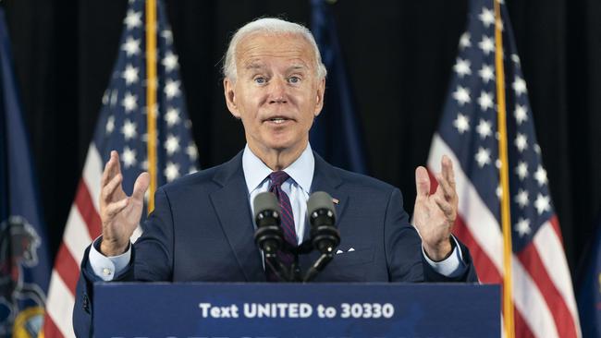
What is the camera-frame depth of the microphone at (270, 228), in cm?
401.2
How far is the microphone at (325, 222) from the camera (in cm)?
405.9
